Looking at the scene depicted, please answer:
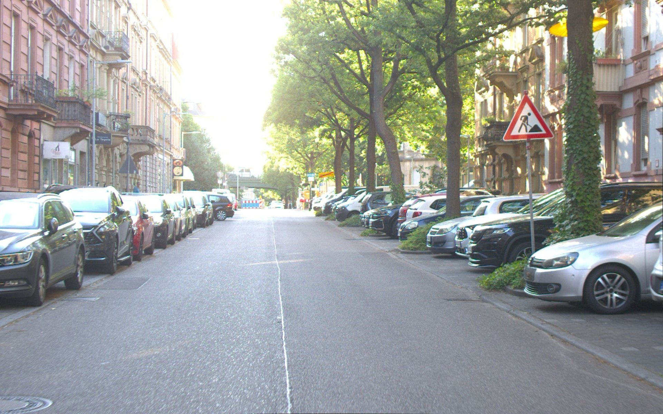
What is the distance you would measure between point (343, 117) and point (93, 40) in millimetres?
18445

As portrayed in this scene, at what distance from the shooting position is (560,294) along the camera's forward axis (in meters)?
14.8

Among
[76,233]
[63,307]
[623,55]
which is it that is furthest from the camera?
[623,55]

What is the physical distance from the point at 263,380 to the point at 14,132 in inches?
1162

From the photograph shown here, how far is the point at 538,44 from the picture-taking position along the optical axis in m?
53.6

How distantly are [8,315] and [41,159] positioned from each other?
28.7 metres

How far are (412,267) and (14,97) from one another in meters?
17.6

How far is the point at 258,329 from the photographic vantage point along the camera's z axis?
12589mm

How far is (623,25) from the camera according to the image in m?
41.0

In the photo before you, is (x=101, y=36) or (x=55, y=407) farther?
(x=101, y=36)

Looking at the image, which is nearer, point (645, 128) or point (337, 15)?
point (645, 128)

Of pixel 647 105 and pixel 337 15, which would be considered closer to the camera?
pixel 647 105

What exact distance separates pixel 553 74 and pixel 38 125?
2218cm

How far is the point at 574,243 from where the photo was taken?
15.5 metres

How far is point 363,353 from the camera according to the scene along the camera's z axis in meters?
11.1

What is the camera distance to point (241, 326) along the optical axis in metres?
13.0

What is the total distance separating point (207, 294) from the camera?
16998mm

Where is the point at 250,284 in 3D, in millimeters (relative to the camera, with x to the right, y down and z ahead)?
(-1266, 1302, 18959)

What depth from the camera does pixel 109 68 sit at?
190 feet

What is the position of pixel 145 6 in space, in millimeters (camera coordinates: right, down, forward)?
(-10897, -11544, 70087)

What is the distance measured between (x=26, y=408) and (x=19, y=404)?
0.46 feet

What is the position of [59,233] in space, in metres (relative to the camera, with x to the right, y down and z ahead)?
(-3.67, 0.41, 16.14)

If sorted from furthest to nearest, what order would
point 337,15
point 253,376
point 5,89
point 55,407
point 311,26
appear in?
point 311,26 > point 337,15 > point 5,89 > point 253,376 > point 55,407
